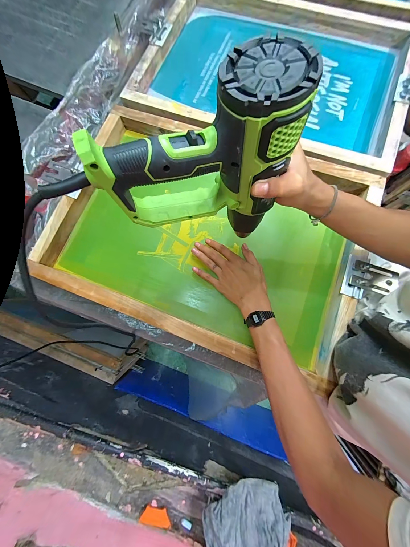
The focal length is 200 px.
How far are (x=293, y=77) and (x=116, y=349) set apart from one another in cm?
93.6

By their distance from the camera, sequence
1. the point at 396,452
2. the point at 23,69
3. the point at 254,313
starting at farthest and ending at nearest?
the point at 23,69, the point at 254,313, the point at 396,452

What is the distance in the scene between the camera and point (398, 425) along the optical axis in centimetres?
19.7

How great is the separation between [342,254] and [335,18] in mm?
655

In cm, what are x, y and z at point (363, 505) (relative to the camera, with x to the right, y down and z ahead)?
(15.5, 22.7, 19.9)

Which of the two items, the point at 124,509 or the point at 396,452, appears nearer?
the point at 396,452

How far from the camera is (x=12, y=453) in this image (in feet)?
1.61

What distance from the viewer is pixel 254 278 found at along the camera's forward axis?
1.272ft

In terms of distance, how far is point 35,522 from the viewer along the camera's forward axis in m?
0.40

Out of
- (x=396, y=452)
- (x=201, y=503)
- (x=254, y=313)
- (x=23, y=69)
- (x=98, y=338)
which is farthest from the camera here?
(x=98, y=338)

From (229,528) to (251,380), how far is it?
31.6 cm

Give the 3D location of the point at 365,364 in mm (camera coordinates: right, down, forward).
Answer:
(203, 114, 258)

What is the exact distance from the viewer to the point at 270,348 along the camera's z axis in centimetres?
32.2

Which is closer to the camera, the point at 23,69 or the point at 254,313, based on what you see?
the point at 254,313

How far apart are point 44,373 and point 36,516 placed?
14.69 inches

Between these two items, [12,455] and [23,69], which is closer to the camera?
[12,455]

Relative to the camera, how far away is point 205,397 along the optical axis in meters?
0.81

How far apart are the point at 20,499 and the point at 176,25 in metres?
1.22

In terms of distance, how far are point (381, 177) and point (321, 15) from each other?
511mm

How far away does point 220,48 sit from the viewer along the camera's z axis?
0.58 metres

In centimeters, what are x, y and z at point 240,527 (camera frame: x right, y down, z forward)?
(7.9, 55.8, 44.8)

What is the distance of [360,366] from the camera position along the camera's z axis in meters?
0.26

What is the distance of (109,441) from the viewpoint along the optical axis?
1.685 feet
